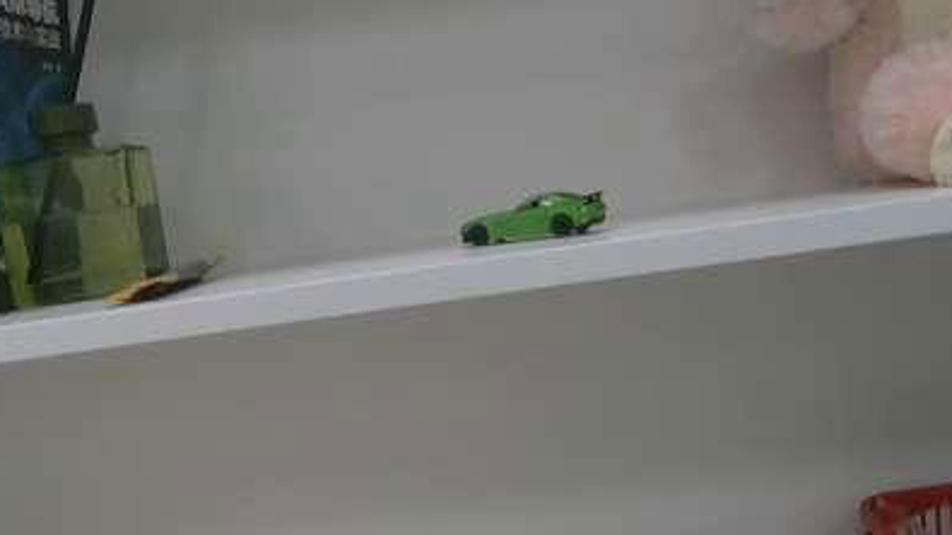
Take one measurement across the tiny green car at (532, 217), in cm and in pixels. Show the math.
True span ≈ 7.9 cm
Opposite edges: (464, 226), (605, 209)
Span in the image = sqrt((605 - 464)^2 + (226 - 209)^2) = 142 px
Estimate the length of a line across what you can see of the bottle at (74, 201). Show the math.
True span ≈ 9.3 cm
Opposite edges: (4, 213), (154, 189)
Span in the image = sqrt((154 - 4)^2 + (213 - 189)^2) = 152 px
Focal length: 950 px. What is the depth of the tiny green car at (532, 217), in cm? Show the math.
Distance = focal length * true span / span in the image = 950 * 7.9 / 142 = 52.9 cm
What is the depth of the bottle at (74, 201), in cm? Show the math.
Distance = focal length * true span / span in the image = 950 * 9.3 / 152 = 58.1 cm
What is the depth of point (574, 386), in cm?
70.6
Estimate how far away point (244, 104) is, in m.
0.678
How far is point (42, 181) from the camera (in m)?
0.575
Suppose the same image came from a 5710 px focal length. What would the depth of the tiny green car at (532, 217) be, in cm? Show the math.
Distance = focal length * true span / span in the image = 5710 * 7.9 / 142 = 317.7 cm
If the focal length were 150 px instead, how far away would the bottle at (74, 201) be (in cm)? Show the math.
Distance = focal length * true span / span in the image = 150 * 9.3 / 152 = 9.2 cm
